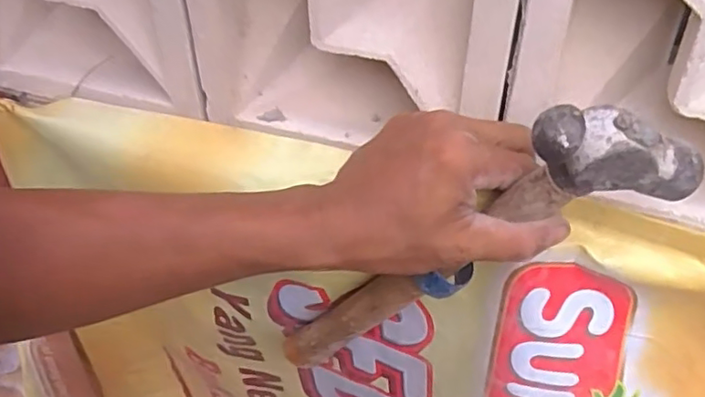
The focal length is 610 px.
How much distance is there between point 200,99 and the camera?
16.52 inches

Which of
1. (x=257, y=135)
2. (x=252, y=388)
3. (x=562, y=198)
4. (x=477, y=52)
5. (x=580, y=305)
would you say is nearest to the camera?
(x=562, y=198)

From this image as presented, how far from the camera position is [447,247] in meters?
0.316

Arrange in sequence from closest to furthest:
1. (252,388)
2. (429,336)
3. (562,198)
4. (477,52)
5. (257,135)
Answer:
(562,198) < (477,52) < (257,135) < (429,336) < (252,388)

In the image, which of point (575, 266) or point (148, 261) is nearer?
point (148, 261)

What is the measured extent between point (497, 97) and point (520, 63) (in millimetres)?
23

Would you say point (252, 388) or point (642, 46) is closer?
point (642, 46)

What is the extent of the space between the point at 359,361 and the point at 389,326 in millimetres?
65

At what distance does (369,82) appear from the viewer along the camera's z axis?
1.354ft

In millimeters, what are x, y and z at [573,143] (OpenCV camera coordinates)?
(93, -23, 255)

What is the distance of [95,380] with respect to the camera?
2.157 feet

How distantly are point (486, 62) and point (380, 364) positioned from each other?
0.279 meters

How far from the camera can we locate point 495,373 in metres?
0.409

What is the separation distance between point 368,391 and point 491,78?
320 millimetres

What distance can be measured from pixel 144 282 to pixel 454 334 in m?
0.222

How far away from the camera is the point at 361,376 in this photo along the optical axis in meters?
0.529

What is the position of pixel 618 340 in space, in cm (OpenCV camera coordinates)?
(17.0, 9.1, 38.2)

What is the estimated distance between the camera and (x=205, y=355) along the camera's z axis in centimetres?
59.6

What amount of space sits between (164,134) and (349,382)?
0.271m

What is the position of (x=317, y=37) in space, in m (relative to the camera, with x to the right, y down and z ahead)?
(-0.021, -0.095, 0.361)

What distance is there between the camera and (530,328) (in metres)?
0.377

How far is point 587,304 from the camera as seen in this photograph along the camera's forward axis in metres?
0.370
